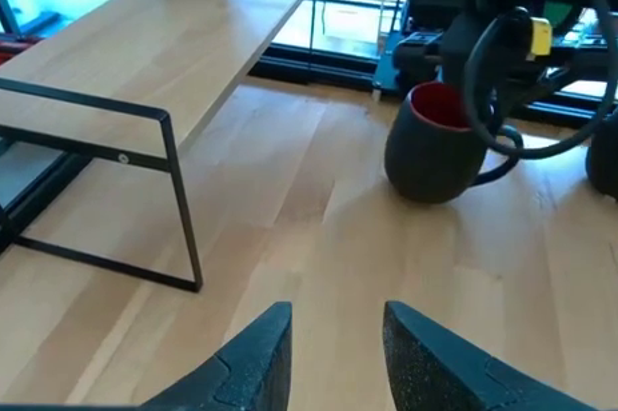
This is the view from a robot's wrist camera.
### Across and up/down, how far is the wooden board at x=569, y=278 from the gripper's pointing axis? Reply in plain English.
To center the wooden board at x=569, y=278 on the tool axis, the gripper moves 26.1cm to the right and 12.4cm down.

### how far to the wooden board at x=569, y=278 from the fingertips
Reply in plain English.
The separation between the fingertips and the wooden board at x=569, y=278 measures 41.2cm.

